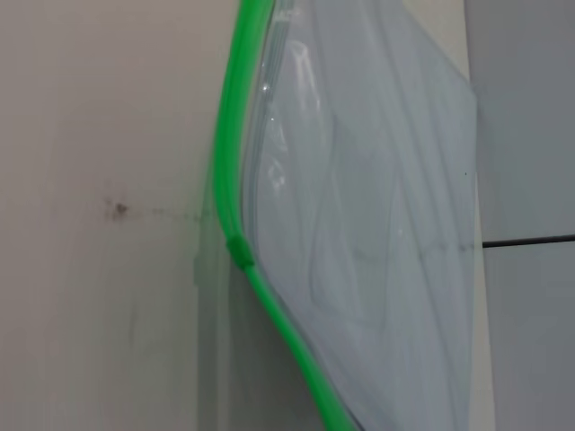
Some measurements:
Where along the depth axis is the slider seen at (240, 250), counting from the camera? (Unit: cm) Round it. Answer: roughly 22 centimeters
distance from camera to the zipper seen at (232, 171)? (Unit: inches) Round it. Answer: roughly 9 inches
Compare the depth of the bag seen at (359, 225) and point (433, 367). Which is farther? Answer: point (433, 367)
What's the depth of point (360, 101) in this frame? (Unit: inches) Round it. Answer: roughly 12 inches
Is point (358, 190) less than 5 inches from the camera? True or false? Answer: false
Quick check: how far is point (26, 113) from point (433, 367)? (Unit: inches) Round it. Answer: roughly 10 inches
